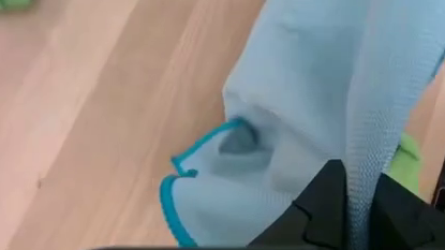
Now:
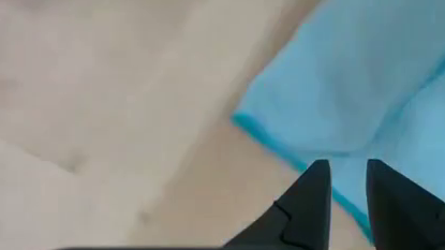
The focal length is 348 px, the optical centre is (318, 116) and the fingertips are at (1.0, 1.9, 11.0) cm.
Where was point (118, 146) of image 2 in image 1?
[9, 134]
